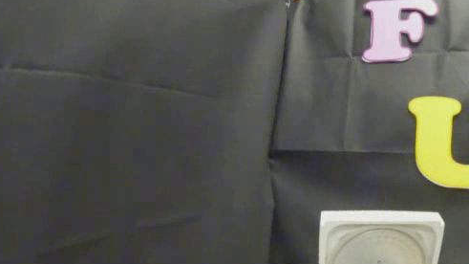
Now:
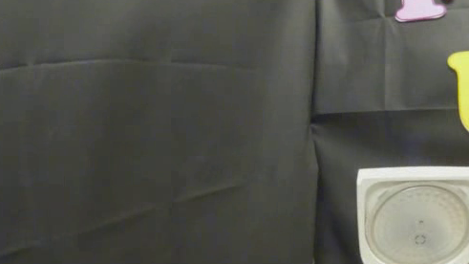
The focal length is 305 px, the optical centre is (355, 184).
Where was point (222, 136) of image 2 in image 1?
[183, 165]
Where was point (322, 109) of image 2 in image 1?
[281, 145]
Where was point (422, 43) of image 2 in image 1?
[385, 85]
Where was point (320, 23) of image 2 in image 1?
[287, 57]
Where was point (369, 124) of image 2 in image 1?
[326, 162]
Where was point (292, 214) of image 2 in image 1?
[246, 247]
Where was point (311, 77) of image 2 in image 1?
[273, 110]
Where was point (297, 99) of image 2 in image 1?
[258, 133]
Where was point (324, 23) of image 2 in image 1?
[291, 57]
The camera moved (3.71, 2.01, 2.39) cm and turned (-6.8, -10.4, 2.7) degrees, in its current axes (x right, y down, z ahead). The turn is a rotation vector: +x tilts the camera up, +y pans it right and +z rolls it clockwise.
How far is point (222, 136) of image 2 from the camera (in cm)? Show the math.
In image 1: (183, 165)
Lens distortion: too large to triangulate
Depth by eye ≈ 83.6 cm
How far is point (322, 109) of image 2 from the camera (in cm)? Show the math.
In image 1: (281, 145)
Lens distortion: too large to triangulate
Depth by eye ≈ 116.2 cm
